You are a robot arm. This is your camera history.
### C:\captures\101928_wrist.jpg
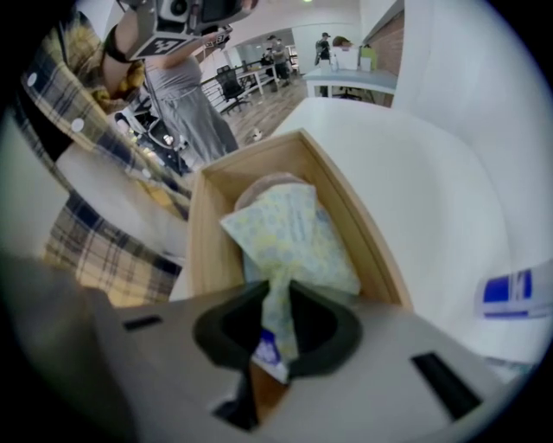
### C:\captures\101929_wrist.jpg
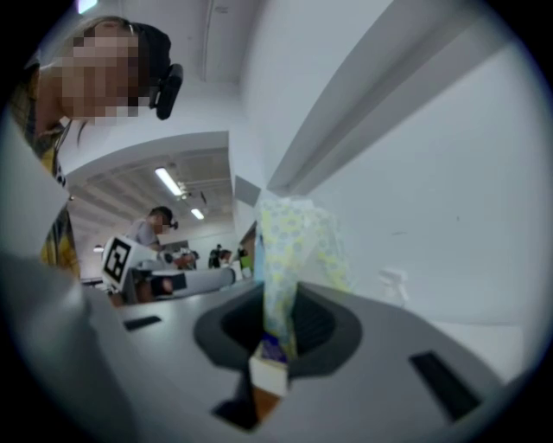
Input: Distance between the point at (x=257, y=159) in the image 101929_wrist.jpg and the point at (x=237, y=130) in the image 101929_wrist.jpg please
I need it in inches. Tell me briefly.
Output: About 13.6 inches apart.
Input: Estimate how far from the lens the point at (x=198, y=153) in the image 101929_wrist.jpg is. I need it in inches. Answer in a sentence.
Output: The point at (x=198, y=153) in the image 101929_wrist.jpg sits about 82.7 inches away.
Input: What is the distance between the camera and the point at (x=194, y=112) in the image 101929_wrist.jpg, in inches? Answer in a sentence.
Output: The depth is 35.4 inches.
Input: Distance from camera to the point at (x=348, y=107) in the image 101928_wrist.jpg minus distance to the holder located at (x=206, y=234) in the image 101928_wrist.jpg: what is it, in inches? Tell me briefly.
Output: 6.5 inches, approximately.
